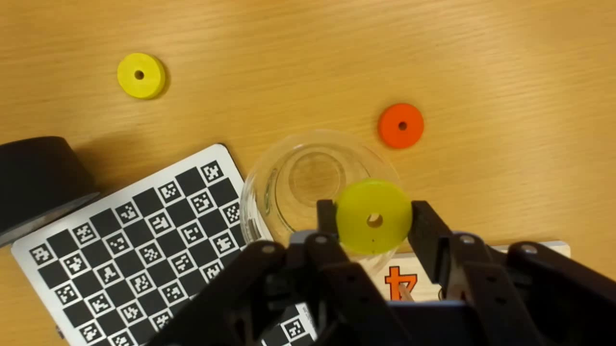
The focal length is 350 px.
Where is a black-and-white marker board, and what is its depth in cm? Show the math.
Pixel: (118, 263)
Edge pixels: (46, 308), (238, 215)
Size in pixels = sqrt((238 - 46)^2 + (308 - 215)^2) = 213 px
Real size ≈ 18.5 cm
Depth = focal length * real size / size in pixels = 350 * 18.5 / 213 = 30.4 cm
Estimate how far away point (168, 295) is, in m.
0.310
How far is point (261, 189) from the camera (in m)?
0.292
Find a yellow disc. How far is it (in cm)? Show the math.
Pixel: (140, 67)
Edge pixels: (117, 75), (165, 75)
Size in pixels = 165 - 117 = 48 px
Real size ≈ 3.7 cm
Depth = focal length * real size / size in pixels = 350 * 3.7 / 48 = 27.0 cm
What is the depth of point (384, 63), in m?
0.293
